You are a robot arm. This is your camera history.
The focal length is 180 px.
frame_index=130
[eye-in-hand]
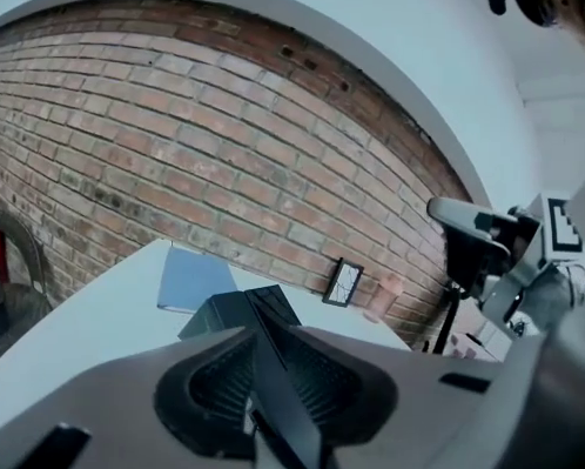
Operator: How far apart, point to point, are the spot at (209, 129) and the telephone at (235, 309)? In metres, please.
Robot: distance from the spot at (209, 129) to the telephone at (235, 309) is roughly 0.424 m
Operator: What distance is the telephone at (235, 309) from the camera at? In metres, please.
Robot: Along the camera's viewing axis, the telephone at (235, 309) is 0.160 m out.
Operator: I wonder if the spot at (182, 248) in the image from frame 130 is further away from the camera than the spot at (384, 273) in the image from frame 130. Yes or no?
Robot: No.
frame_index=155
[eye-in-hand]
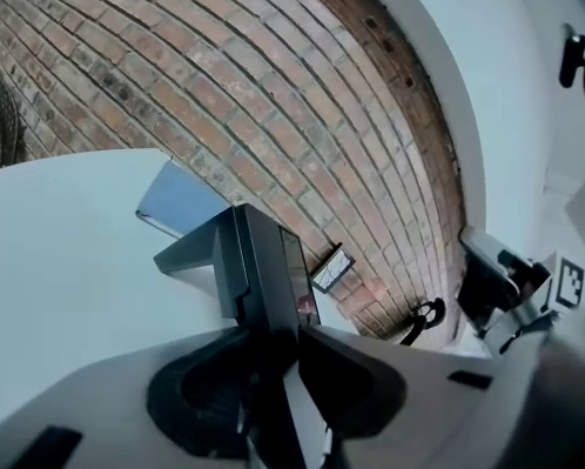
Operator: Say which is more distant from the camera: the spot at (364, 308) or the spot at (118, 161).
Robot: In terms of distance to the camera, between the spot at (364, 308) and the spot at (118, 161) the larger belongs to the spot at (364, 308).
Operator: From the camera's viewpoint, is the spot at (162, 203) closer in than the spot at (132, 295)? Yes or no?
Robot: No.
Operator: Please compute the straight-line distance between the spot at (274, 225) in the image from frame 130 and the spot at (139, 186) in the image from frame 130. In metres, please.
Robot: From the spot at (274, 225) in the image from frame 130 to the spot at (139, 186) in the image from frame 130 it is 0.376 m.
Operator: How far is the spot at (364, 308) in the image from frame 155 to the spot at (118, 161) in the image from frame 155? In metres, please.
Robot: The distance from the spot at (364, 308) in the image from frame 155 to the spot at (118, 161) in the image from frame 155 is 0.715 m.
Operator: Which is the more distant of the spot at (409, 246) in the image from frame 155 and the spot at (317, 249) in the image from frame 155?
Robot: Of the spot at (409, 246) in the image from frame 155 and the spot at (317, 249) in the image from frame 155, the one farther from the camera is the spot at (409, 246) in the image from frame 155.
